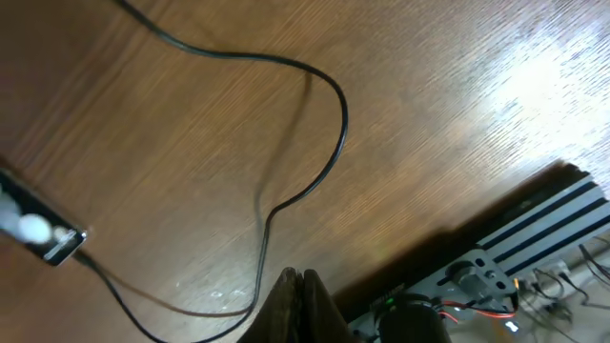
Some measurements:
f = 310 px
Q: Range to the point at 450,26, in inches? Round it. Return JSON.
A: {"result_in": 9}
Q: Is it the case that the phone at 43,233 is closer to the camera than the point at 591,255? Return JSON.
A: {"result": true}
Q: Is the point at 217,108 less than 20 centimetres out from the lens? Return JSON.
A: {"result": false}
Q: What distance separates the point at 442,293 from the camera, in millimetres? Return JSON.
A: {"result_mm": 287}
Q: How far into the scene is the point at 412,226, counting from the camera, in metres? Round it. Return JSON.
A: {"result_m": 0.30}
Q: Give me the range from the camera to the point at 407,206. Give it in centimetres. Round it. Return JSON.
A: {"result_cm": 29}
